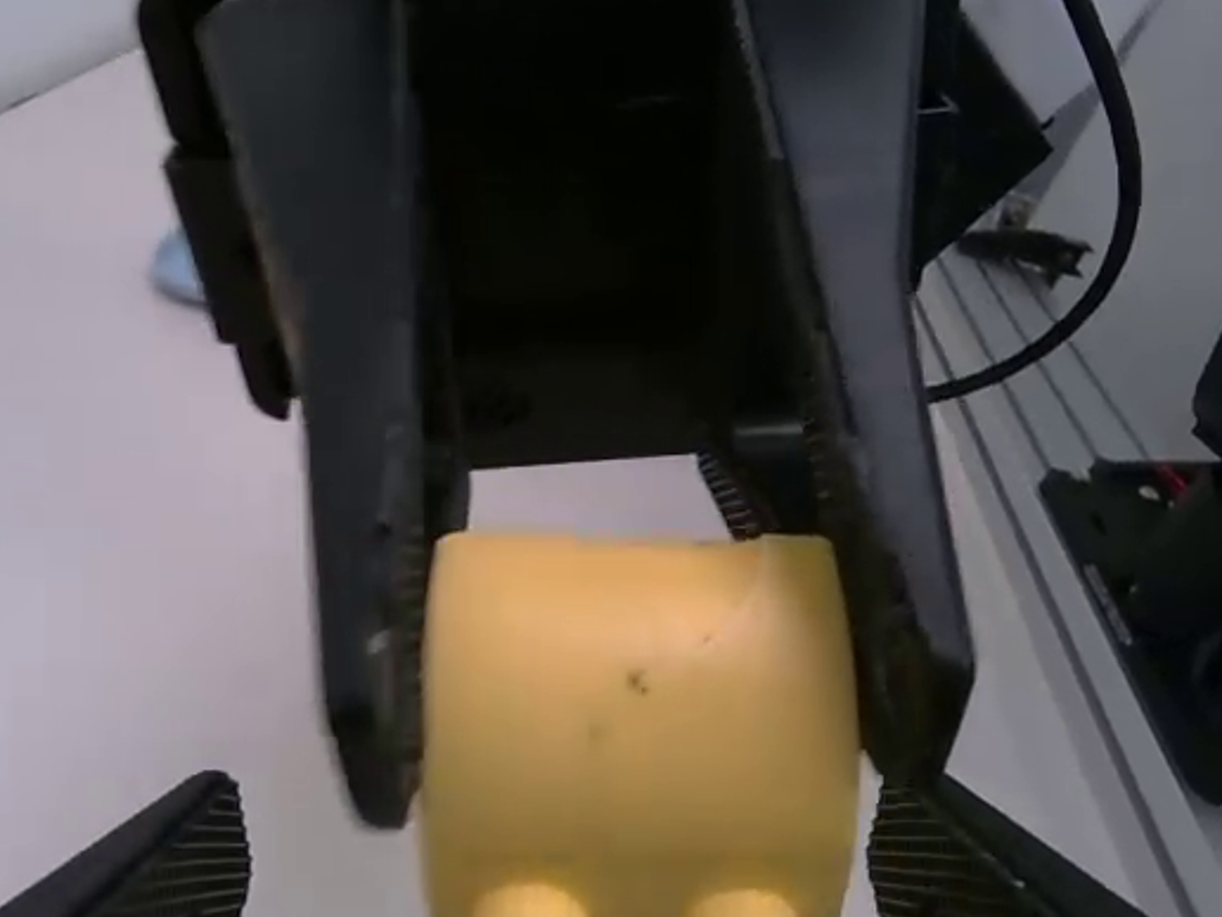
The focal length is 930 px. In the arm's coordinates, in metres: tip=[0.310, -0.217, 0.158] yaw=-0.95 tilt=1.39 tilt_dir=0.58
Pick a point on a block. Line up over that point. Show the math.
Block: pixel (638, 723)
Going straight down, the gripper lands at: (562, 816)
Gap right in the picture ≈ -0.001 m
Gap up in the picture ≈ -0.013 m (as if seen from straight overhead; perspective puts the point's pixel above the landing spot)
Picture right, in the arm's axes = (cos(yaw), sin(yaw)) = (cos(-0.95), sin(-0.95)) = (0.582, -0.813)
Picture up, in the arm's axes = (-sin(yaw), cos(yaw)) = (0.813, 0.582)
Move = gap right × picture right + gap up × picture up = -0.001 × (0.582, -0.813) + (-0.013) × (0.813, 0.582) = (-0.011, -0.007) m
New position = tip + move = (0.310, -0.217) + (-0.011, -0.007) = (0.299, -0.224) m
Length of the move = √((-0.011)² + (-0.007)²) = 0.013 m
Lined up before the move (within 0.02 m)? 0.013 < 0.02, so yes
